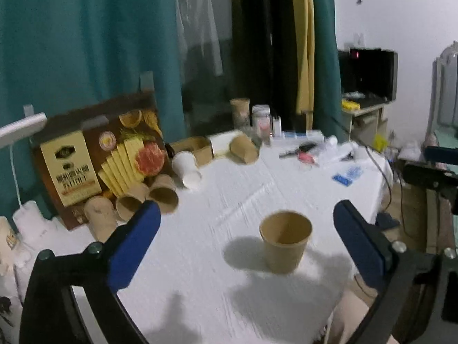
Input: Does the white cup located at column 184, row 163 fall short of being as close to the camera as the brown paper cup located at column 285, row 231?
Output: yes
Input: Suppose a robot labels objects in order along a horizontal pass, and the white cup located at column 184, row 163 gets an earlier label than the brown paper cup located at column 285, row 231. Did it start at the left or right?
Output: left
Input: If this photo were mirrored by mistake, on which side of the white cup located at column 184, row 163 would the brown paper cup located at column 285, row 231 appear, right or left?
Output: left
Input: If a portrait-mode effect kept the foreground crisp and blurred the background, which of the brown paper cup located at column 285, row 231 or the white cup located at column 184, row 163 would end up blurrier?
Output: the white cup
